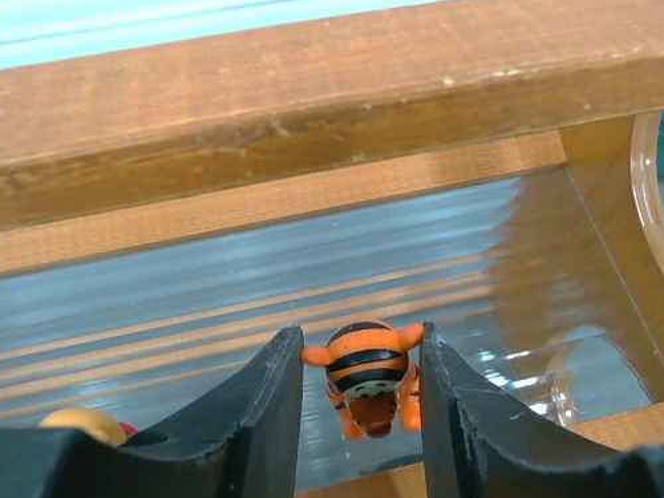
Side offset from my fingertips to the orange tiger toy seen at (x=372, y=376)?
0.003 meters right
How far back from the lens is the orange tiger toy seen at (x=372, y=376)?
About 0.139 meters
